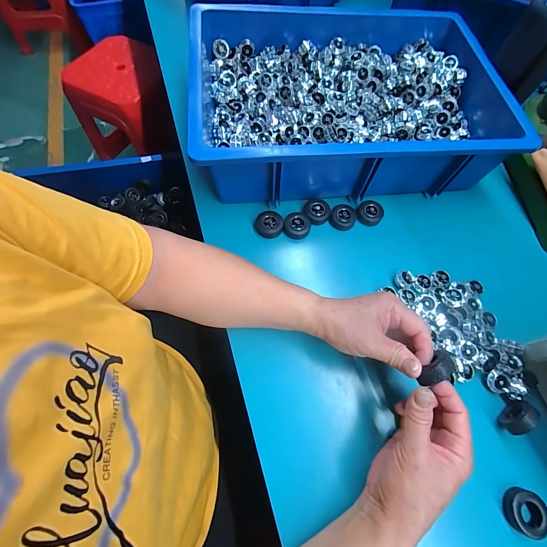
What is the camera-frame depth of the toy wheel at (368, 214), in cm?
42.9
